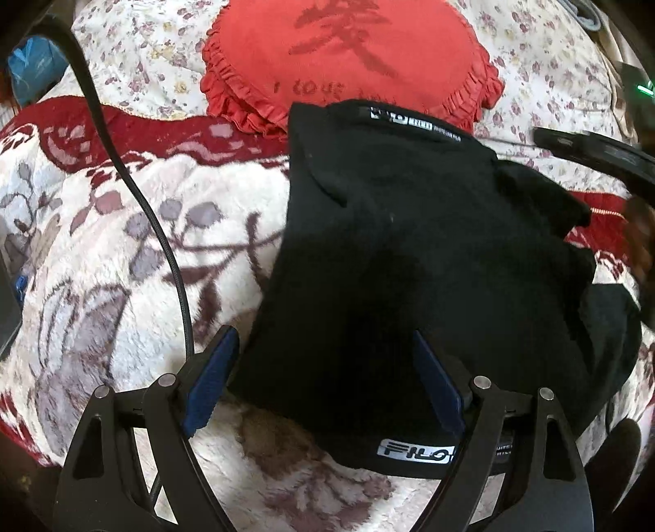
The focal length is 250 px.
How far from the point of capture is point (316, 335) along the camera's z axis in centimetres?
11.9

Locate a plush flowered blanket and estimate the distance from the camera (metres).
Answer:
[123, 246], 0.129 metres

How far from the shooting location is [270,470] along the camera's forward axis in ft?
0.305

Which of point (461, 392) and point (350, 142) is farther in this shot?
point (350, 142)

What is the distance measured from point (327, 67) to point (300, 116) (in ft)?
0.227

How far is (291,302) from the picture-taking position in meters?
0.127

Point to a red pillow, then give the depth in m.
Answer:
(348, 61), 0.198 m

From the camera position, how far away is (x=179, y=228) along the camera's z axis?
0.152 meters

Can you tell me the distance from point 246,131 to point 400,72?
183 mm

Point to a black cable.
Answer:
(135, 184)

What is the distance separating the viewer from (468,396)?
6.4cm

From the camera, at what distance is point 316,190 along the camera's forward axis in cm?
17.3

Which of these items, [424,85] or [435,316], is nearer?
[435,316]

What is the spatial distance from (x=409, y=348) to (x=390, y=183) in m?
0.127

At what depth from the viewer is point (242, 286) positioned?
139mm

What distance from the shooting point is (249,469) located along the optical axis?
9.2cm

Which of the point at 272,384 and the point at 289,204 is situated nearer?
the point at 272,384

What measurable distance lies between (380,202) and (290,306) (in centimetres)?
9.7

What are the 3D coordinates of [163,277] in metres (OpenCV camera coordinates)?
(-0.099, 0.006, 0.133)

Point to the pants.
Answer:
(409, 246)

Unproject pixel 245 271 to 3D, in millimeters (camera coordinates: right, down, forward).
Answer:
(-47, 2, 143)
